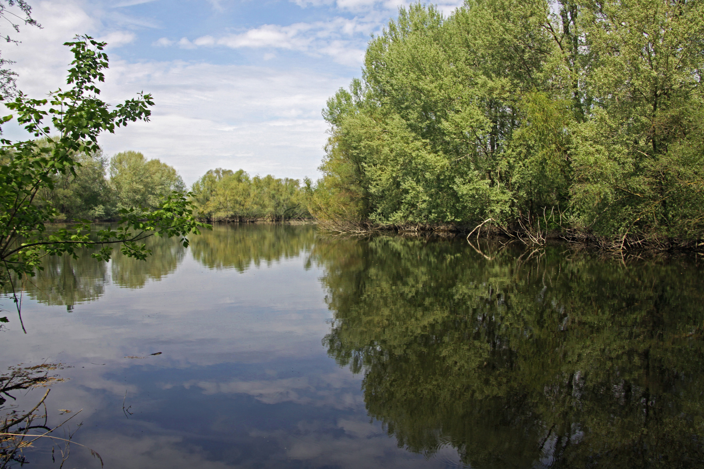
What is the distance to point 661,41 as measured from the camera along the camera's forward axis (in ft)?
62.5

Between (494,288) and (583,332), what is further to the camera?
(494,288)

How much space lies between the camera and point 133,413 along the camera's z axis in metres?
6.09

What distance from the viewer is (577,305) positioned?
37.8 ft

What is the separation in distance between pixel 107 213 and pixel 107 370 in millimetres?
66434

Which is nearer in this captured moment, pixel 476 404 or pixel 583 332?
pixel 476 404

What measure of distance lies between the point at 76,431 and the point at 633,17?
23.6 meters

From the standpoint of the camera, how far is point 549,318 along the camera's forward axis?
410 inches

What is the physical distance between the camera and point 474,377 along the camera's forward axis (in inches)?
275

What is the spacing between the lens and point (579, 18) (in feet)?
74.0

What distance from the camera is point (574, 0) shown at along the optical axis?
23719 mm

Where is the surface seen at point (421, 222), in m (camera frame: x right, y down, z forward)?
(5.81, -1.03, 38.28)

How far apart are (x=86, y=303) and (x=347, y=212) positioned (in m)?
32.1

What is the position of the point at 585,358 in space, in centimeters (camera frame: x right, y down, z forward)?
(394, 210, 777)

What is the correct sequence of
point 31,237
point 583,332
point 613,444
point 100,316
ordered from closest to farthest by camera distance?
point 613,444 < point 31,237 < point 583,332 < point 100,316

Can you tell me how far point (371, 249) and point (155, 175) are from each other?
195ft

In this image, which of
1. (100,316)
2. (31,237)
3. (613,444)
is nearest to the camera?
(613,444)

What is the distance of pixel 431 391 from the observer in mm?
6516

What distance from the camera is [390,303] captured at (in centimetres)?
1212

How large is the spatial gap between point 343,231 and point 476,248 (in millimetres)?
20953

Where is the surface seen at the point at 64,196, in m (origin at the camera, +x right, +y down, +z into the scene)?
(-34.60, -4.64, 55.38)

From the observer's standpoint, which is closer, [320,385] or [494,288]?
[320,385]

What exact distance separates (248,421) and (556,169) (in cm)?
2269
